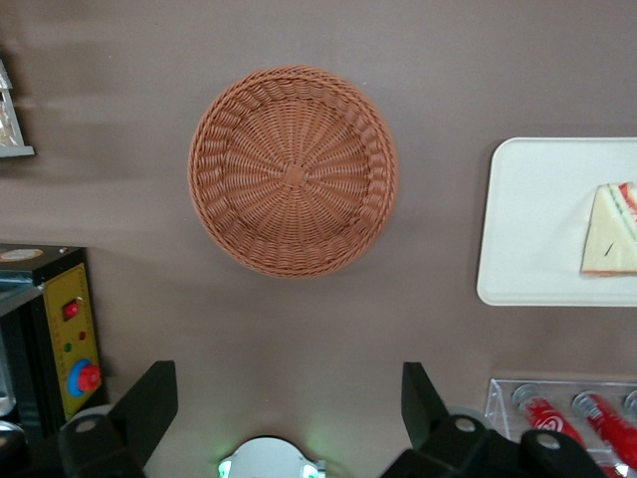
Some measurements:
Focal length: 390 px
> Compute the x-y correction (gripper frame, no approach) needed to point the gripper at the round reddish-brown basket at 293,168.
Left by 27 mm and up by 94 mm.
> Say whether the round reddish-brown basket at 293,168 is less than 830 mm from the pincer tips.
Yes.
